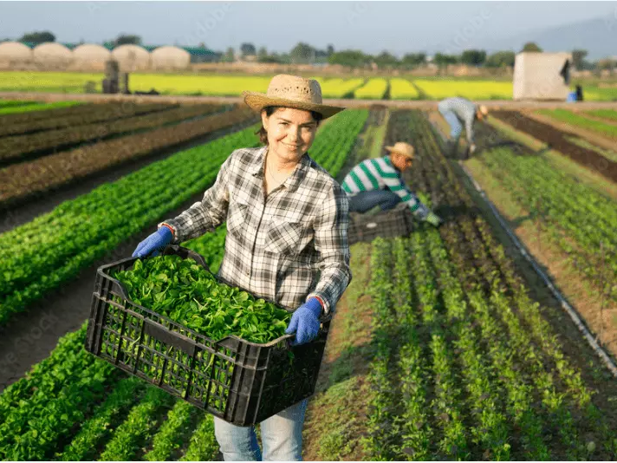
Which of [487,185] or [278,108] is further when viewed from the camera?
[487,185]

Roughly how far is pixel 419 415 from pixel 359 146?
1827cm

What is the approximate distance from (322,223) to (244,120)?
2947 cm

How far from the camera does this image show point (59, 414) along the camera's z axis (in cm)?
505

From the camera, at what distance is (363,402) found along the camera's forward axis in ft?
18.4

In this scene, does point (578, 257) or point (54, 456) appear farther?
point (578, 257)

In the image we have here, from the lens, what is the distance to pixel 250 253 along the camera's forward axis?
10.3ft

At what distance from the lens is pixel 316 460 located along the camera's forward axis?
490 cm

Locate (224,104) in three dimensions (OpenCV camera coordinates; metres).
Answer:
(-5.09, -7.73, 39.65)

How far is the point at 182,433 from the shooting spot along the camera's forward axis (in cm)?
512

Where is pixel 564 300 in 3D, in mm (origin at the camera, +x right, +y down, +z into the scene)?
(3275, 881, 8234)

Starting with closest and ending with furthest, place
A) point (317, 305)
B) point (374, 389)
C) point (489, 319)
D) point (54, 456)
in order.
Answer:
point (317, 305), point (54, 456), point (374, 389), point (489, 319)

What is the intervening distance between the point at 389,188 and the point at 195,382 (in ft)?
22.2

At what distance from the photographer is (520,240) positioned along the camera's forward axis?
11.2 meters

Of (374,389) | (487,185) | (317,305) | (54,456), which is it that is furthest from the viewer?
(487,185)

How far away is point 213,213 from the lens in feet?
11.0

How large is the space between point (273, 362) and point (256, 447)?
98 cm

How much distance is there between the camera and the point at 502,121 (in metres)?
32.2

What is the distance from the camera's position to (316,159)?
18.6m

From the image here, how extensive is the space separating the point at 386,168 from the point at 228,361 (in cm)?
671

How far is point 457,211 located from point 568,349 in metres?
5.79

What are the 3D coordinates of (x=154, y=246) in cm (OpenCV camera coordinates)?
(-73, 7, 309)

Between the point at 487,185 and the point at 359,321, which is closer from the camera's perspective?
the point at 359,321
